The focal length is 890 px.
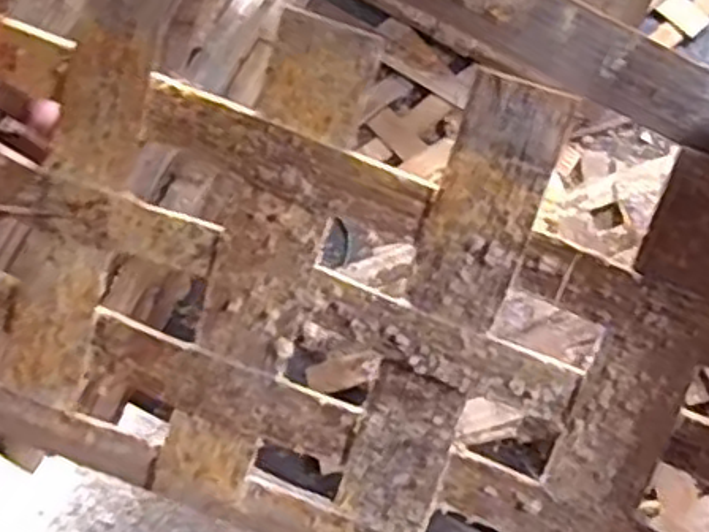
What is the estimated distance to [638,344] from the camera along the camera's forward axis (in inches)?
13.89

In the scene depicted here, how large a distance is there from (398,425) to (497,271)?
8.4 centimetres

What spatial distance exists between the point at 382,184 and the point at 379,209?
11mm

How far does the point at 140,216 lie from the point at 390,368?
0.123 m

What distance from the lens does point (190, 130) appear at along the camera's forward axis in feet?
1.195

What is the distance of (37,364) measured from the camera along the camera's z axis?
41.8cm

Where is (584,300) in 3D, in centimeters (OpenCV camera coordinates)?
(9.4, 1.4, 35.3)

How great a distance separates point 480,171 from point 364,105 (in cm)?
5.3

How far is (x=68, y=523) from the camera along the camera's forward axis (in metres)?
1.546

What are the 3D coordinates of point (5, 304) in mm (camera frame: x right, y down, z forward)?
(-151, 16, 413)

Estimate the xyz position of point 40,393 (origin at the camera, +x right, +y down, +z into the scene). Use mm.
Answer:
(-139, 56, 423)

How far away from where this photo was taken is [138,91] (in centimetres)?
36.3

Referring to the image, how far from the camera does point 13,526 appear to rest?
1.697m

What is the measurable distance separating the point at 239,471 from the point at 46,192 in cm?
14.8

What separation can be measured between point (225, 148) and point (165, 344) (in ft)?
0.308

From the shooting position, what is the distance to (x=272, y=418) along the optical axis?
404 mm

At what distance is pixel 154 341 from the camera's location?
40.3cm

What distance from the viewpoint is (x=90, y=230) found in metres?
0.388
